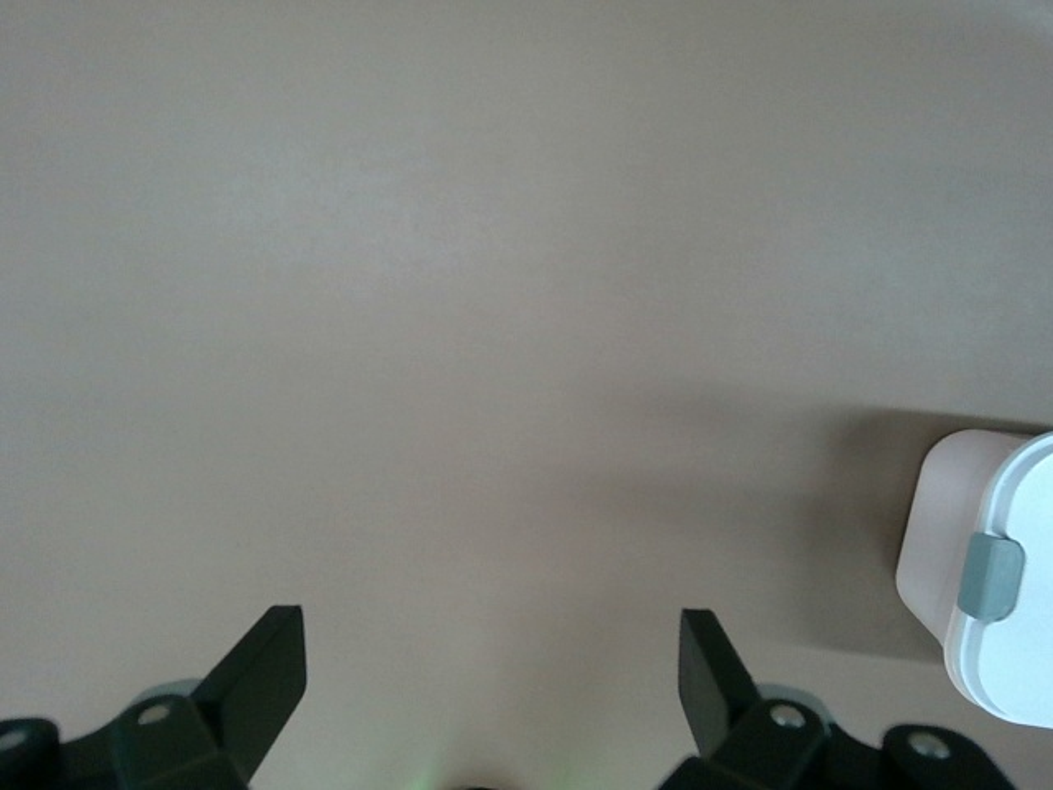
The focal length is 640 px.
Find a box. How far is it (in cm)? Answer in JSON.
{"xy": [988, 575], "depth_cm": 47.8}
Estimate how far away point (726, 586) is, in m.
0.657
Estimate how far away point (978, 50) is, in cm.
56.9
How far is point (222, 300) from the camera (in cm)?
62.7
